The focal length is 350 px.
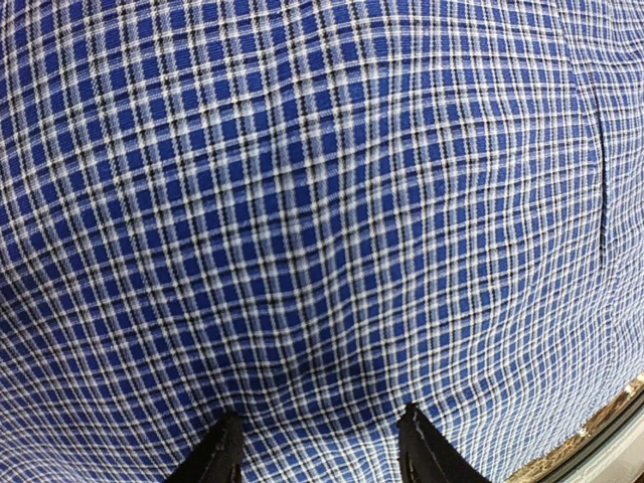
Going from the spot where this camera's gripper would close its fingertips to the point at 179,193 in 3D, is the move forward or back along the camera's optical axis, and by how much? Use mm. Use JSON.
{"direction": "back", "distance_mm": 23}

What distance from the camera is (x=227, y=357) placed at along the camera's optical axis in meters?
0.082

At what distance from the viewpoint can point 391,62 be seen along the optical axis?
71mm

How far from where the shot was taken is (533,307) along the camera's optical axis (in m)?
0.100

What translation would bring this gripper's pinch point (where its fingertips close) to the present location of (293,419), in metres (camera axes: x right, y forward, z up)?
(-0.008, 0.000, 0.002)

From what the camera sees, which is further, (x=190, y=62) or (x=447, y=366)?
(x=447, y=366)

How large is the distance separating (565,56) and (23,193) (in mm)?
158

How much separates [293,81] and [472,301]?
77 millimetres

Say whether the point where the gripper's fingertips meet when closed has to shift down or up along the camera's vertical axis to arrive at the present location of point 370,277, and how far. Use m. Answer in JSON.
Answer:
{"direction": "up", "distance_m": 0.046}

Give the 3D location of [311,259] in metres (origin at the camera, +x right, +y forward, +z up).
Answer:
(0.000, 0.079, -0.004)

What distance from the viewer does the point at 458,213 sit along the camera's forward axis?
0.275ft

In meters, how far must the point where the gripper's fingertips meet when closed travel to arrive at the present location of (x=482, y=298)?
0.061

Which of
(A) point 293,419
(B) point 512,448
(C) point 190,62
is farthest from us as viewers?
(B) point 512,448

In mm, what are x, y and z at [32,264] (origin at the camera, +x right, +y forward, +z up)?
(-70, 66, -5)

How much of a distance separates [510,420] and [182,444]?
0.128 meters

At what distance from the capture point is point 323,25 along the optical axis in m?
0.065

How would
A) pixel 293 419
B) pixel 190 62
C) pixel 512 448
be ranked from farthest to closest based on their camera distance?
pixel 512 448 → pixel 293 419 → pixel 190 62

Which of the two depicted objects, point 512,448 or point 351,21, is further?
point 512,448

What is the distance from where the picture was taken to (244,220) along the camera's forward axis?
0.073 m

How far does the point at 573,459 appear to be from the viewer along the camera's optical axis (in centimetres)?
17.0

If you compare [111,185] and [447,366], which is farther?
[447,366]

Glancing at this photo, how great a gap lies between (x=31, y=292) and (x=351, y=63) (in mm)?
96

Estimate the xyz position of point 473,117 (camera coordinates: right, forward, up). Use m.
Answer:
(0.041, 0.077, 0.032)

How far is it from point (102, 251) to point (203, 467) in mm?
53

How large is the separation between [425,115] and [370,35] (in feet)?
0.074

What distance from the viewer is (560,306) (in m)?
0.105

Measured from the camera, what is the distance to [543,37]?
7.6 centimetres
